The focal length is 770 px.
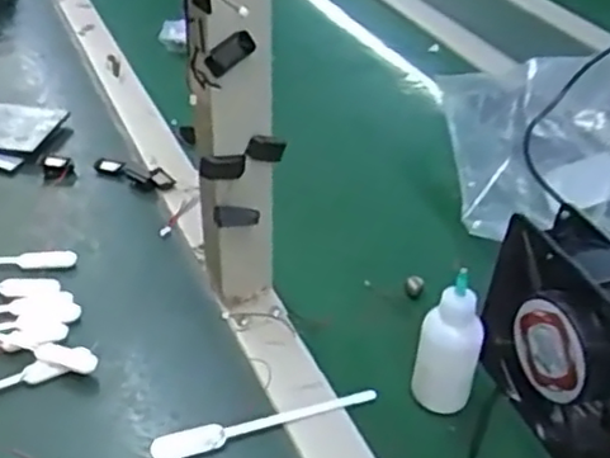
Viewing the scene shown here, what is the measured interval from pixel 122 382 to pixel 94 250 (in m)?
0.131

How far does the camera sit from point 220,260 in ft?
1.741

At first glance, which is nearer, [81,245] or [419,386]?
[419,386]

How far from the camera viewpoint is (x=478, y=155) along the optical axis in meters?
0.721

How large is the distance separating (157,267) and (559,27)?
2.125 ft

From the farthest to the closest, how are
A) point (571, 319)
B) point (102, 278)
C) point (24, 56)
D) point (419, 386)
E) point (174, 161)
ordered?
point (24, 56) > point (174, 161) > point (102, 278) > point (419, 386) > point (571, 319)

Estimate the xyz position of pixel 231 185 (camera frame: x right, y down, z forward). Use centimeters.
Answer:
(-4.7, -2.8, 49.6)

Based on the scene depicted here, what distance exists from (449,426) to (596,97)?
36.1 centimetres

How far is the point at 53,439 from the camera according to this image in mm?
461

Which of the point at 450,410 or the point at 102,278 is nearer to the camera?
the point at 450,410

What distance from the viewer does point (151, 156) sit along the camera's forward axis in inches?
27.63

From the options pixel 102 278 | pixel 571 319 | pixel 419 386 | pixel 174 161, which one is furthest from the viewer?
pixel 174 161

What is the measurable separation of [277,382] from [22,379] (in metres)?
0.168

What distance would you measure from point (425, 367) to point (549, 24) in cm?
65.9

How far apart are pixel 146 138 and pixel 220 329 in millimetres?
256

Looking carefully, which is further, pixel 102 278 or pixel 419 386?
pixel 102 278

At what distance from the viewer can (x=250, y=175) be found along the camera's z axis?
1.639 feet

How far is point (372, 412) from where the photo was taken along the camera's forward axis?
0.498 meters

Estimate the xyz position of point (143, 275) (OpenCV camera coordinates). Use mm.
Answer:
(-123, 36, 584)

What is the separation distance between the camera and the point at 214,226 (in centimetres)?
51.0

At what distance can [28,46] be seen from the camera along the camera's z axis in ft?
2.889

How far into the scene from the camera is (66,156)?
2.248 feet

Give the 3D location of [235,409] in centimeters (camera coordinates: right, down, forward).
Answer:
(-4.5, 11.4, 49.2)
